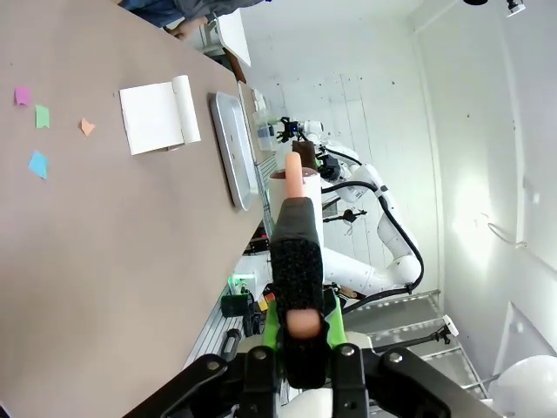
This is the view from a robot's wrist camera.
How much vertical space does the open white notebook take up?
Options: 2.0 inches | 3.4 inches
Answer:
3.4 inches
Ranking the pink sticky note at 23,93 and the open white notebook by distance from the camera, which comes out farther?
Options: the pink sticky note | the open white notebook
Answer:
the open white notebook
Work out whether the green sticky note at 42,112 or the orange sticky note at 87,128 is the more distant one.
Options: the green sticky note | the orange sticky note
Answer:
the orange sticky note
